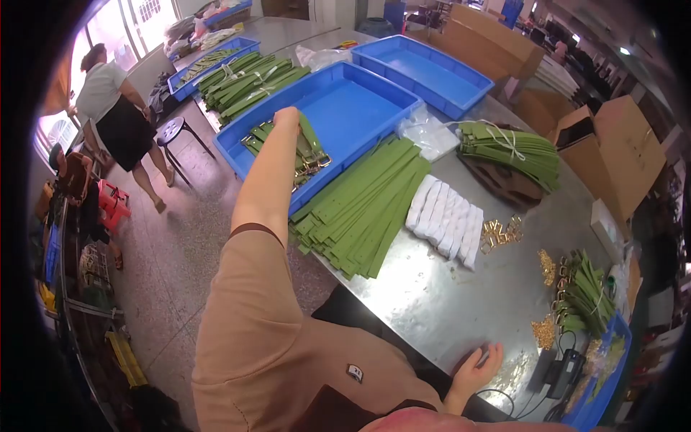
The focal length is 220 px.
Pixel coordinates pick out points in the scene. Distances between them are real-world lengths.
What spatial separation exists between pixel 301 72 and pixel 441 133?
1.723 feet

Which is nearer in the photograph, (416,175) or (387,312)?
(387,312)

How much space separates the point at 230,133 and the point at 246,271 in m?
0.557

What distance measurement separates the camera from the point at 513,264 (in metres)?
0.500

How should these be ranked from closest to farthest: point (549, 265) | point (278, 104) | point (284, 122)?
point (284, 122) < point (549, 265) < point (278, 104)

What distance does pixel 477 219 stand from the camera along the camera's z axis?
0.503 m

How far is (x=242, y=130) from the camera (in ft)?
1.954

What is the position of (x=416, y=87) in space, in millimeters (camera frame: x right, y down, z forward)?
(187, -463, 692)

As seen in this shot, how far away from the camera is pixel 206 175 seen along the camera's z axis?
1.403 metres

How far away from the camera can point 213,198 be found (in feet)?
4.563

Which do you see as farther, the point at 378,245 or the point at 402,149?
the point at 402,149

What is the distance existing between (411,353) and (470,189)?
488 mm

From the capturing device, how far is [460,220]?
50.0 centimetres

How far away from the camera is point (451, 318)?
443mm

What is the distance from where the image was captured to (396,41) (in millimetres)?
869

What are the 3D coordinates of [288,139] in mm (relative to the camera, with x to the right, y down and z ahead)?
(-158, -154, 415)

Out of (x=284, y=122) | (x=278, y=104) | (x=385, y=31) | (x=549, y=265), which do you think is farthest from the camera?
(x=385, y=31)

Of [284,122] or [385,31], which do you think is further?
[385,31]

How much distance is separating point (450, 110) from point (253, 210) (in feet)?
2.289

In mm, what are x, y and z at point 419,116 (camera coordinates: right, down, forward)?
(164, -296, 608)

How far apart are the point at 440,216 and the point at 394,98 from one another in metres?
0.434

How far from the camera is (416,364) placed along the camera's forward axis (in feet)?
1.473

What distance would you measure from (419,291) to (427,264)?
0.216ft
